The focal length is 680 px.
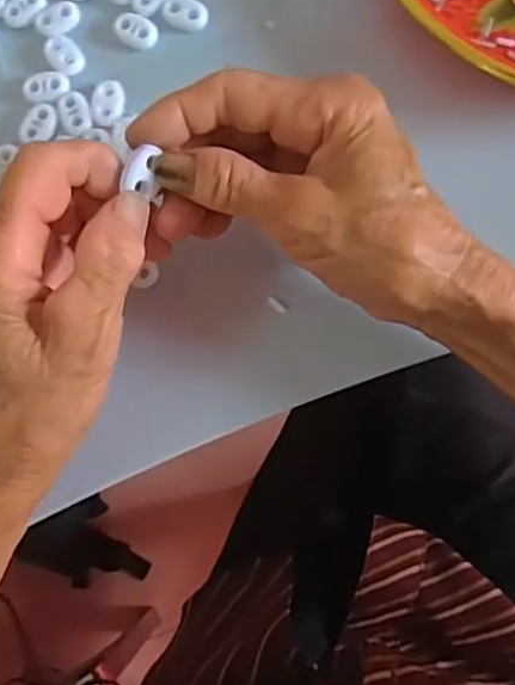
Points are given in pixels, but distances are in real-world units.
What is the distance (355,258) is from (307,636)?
0.28 meters

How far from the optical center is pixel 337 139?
0.23 metres

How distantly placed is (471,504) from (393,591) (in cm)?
6.9

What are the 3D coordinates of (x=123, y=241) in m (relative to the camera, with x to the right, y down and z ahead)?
(-0.045, -0.035, 0.229)

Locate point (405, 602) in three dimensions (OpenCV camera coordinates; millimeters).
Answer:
(84, 144, 403)

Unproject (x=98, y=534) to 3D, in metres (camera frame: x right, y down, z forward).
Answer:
(-0.234, 0.276, 1.049)

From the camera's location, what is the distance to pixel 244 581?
45.1 centimetres

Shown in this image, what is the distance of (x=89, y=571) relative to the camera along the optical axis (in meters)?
1.03

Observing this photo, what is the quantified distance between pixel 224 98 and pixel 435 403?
0.26 meters

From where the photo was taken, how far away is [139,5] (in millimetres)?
316

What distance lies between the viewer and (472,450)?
0.42 m

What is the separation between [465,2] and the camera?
0.30 metres

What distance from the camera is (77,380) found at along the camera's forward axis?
22.6 centimetres

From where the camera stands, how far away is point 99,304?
0.23m

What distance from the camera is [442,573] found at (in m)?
0.40
